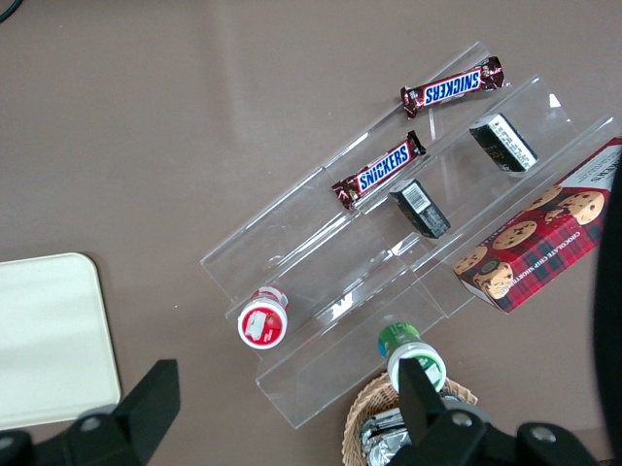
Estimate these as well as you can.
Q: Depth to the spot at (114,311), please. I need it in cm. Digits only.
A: 58.6
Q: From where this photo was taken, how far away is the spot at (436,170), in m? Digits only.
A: 0.579
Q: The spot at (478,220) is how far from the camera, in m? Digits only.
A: 0.567
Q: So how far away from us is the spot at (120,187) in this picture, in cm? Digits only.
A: 56.9
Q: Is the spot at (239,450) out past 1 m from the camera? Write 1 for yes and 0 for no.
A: 0
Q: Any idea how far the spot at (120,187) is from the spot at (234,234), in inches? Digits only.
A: 7.0
